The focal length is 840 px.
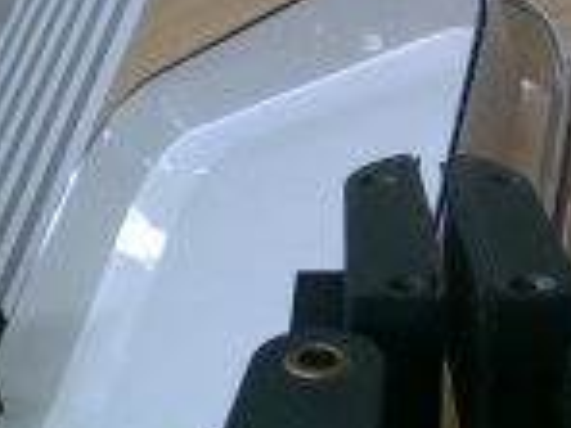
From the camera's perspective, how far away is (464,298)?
3.10 inches

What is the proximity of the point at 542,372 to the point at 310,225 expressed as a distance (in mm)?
120

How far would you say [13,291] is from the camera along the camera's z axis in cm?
30.5

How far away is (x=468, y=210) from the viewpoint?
8.7cm

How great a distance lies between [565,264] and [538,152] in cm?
5.2

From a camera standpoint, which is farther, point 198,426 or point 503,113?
point 198,426

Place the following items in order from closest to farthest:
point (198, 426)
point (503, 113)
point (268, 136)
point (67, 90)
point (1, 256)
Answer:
point (503, 113) → point (198, 426) → point (268, 136) → point (1, 256) → point (67, 90)

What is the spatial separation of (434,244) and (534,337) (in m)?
0.01

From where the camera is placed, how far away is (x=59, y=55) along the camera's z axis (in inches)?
15.24

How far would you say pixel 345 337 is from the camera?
2.83 inches

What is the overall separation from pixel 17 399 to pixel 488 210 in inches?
6.60

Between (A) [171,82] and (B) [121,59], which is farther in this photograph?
(B) [121,59]

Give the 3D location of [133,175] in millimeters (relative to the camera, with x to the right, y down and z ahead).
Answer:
(-42, -11, 242)

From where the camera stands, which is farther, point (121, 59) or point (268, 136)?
point (121, 59)

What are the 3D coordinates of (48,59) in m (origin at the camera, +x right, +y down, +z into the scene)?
(-0.108, -0.071, 0.394)

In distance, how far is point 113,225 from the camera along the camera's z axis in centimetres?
23.9

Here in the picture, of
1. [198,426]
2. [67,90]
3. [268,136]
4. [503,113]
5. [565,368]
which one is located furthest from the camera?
[67,90]

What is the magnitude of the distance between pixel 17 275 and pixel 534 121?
23.0 centimetres

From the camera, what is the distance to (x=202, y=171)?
9.24 inches

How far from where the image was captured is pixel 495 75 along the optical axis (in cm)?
11.9

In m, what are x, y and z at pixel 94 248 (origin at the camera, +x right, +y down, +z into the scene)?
(-0.052, 0.009, 0.236)

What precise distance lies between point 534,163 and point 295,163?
0.291ft

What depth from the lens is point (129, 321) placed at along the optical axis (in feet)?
0.75
